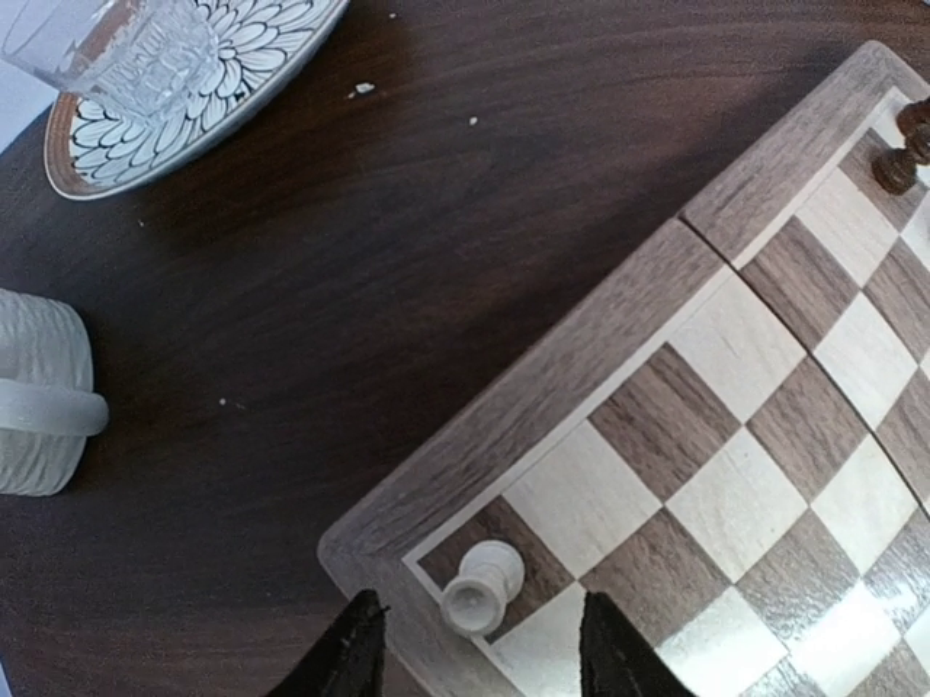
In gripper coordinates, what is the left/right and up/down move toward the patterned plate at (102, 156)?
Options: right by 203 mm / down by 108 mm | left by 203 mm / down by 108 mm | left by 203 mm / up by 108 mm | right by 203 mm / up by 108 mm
left by 203 mm / up by 108 mm
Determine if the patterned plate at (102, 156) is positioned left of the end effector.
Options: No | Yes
Yes
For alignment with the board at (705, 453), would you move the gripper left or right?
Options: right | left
right
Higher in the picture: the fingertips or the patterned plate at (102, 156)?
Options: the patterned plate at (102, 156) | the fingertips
the patterned plate at (102, 156)
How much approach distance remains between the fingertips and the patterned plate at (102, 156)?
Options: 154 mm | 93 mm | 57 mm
154 mm
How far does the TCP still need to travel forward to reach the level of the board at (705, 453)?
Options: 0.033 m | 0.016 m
0.033 m
